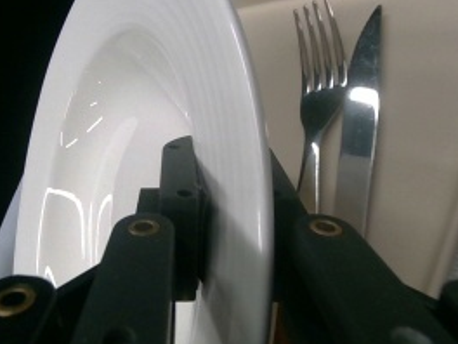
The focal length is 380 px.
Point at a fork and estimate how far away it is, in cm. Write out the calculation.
Pixel: (323, 63)
Edge pixels: (301, 105), (340, 104)
Size in pixels = √((340 - 301)² + (105 - 104)²) = 39 px
Actual size ≈ 2.0 cm
Distance = focal length × actual size / size in pixels = 380 × 2.0 / 39 = 19.5 cm
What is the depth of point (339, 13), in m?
0.190
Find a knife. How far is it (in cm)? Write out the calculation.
Pixel: (361, 106)
Edge pixels: (344, 118), (377, 121)
Size in pixels = √((377 - 344)² + (121 - 118)²) = 33 px
Actual size ≈ 1.3 cm
Distance = focal length × actual size / size in pixels = 380 × 1.3 / 33 = 15.0 cm
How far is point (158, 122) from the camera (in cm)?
16.4
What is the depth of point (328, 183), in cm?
16.6
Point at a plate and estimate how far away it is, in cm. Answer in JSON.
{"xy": [150, 84], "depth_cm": 16.4}
